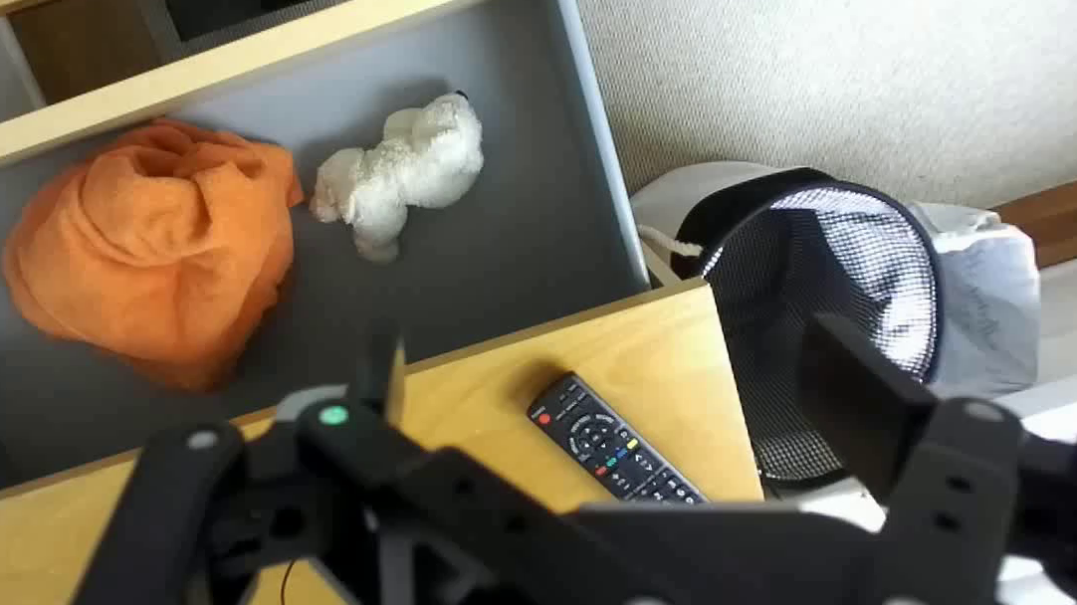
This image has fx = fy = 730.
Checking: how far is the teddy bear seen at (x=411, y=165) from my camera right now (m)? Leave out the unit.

0.674

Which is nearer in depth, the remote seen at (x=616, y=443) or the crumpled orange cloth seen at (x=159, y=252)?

remote

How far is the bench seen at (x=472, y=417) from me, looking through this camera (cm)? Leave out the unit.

57.2

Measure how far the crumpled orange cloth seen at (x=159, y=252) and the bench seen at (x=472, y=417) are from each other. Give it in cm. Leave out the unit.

31.2

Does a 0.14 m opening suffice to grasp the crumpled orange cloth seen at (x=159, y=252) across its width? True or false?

false

